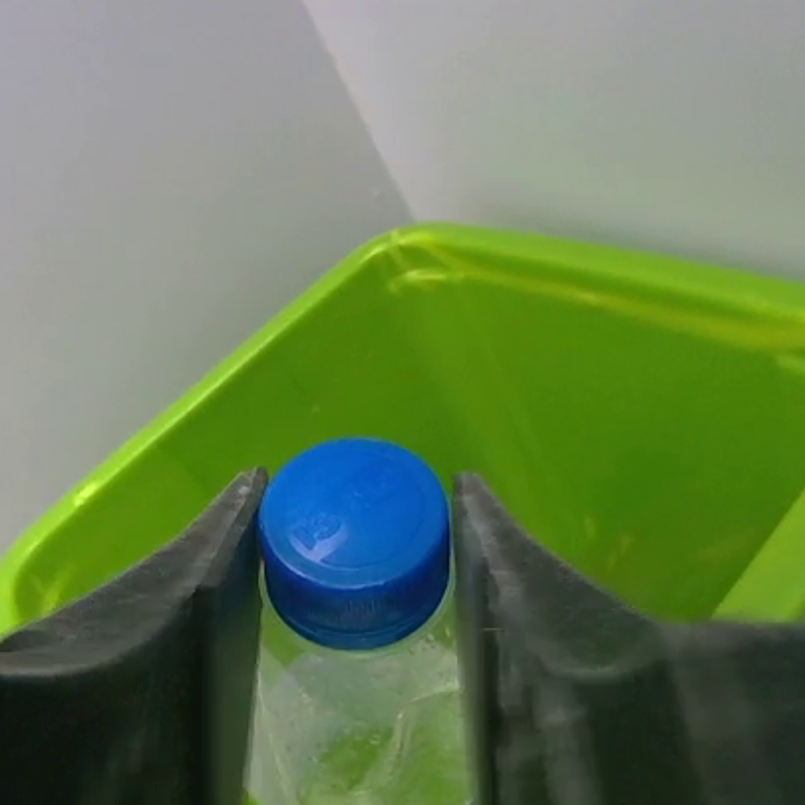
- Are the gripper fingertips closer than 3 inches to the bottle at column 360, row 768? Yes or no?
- Yes
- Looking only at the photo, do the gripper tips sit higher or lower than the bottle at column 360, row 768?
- Higher
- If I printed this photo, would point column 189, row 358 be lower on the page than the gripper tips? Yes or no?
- No
